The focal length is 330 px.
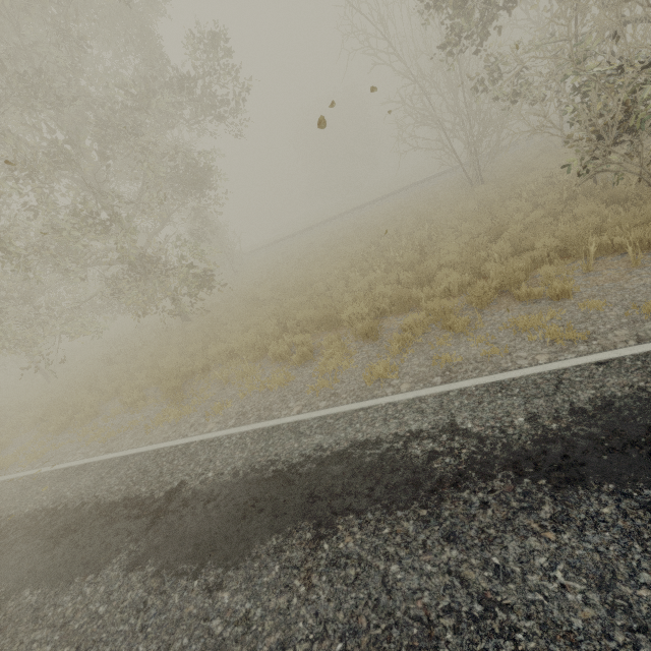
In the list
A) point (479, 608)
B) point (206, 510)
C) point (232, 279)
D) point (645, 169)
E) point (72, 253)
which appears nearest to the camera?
point (479, 608)

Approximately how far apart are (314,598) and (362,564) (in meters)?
0.49

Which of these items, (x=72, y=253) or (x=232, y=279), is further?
(x=232, y=279)

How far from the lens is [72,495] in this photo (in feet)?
19.6

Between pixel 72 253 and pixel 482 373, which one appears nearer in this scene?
pixel 482 373

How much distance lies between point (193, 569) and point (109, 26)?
64.4ft

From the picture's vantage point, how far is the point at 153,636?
3.07m

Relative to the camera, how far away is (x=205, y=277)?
1291cm

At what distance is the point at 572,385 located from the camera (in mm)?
3855

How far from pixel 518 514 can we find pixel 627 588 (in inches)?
29.1

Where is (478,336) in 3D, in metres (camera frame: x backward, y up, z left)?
(-5.62, -0.18, -2.64)

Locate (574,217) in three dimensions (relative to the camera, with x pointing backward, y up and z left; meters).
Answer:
(-8.84, 2.94, -6.75)

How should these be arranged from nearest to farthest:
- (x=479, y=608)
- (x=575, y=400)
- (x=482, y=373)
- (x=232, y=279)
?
(x=479, y=608), (x=575, y=400), (x=482, y=373), (x=232, y=279)

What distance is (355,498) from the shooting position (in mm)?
3566

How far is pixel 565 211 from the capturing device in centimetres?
962

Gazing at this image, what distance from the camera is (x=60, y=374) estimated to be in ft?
53.0

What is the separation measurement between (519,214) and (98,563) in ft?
41.4

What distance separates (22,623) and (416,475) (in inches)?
192

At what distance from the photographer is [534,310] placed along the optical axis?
5.84 meters

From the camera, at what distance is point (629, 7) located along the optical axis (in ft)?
23.7

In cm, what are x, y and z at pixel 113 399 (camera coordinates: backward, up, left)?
(-1080, -245, 704)

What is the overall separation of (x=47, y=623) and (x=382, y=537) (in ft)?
13.0
